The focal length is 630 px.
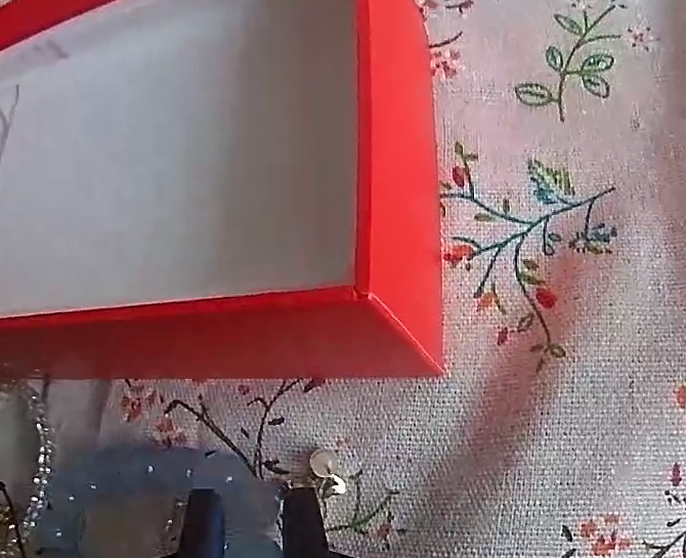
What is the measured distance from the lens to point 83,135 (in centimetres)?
14.1

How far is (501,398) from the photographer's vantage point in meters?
0.126

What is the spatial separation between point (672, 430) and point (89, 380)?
144 mm

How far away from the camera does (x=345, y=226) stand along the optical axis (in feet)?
0.337

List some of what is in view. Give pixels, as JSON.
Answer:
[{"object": "blue bead bracelet", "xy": [152, 476]}]

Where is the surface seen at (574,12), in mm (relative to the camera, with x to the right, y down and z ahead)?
(65, -73, 154)

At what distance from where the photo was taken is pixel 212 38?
0.132 metres

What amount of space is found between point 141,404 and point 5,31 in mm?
113

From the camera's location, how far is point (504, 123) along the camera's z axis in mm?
150

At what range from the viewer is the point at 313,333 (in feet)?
0.327

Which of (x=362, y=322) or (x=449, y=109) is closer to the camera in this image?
(x=362, y=322)

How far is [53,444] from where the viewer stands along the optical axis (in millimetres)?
159

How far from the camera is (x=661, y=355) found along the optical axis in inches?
4.57

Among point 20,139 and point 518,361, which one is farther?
point 20,139

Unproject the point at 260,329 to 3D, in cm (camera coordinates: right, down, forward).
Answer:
(-1.3, 0.8, 9.7)

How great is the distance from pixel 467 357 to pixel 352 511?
4.1 cm

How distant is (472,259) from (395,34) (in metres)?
0.053
